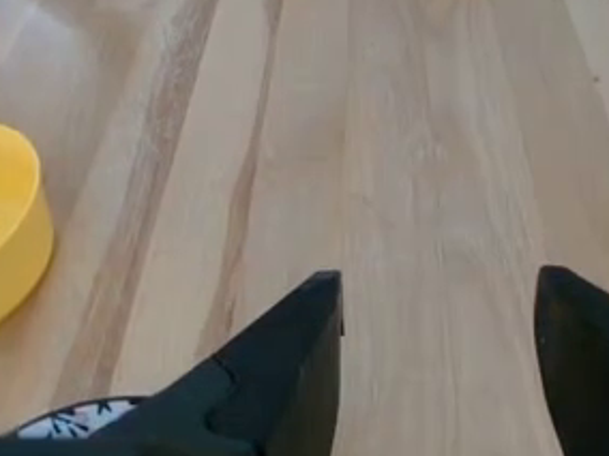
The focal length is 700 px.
Seen from the camera, pixel (43, 142) lies at a depth of 0.416 meters.
The estimated depth of pixel (82, 343) from the camera is 0.316 meters.
Measured from the camera, pixel (127, 326) is 0.318 meters away.
Pixel (142, 217) appears at a camera distance of 0.361 meters.
